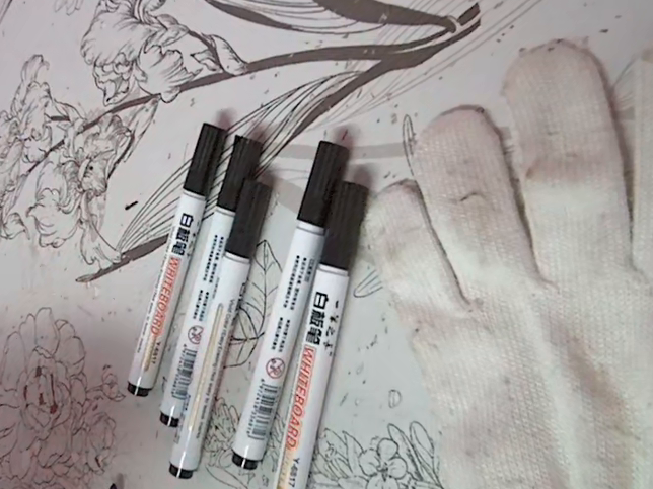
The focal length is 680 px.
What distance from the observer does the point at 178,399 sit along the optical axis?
330 millimetres

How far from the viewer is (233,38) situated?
351mm

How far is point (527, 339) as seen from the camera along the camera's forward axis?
9.66 inches

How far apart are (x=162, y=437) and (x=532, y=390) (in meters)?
0.193

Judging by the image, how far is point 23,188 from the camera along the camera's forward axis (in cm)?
45.9

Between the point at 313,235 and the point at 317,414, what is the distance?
0.230ft

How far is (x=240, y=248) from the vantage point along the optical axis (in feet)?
1.045

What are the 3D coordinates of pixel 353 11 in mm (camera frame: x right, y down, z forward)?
(9, -97, 309)

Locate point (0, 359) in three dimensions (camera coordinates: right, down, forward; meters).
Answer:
(-0.230, 0.075, 0.450)

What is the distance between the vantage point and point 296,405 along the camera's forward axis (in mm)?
285

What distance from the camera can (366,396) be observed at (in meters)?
0.283

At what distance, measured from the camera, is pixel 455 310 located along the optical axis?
0.855 ft

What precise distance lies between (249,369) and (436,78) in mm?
147

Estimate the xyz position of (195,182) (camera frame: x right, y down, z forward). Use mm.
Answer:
(-69, -30, 340)

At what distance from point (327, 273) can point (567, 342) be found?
94 mm

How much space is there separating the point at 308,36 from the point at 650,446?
20.8 centimetres

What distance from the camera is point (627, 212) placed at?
23.3 cm
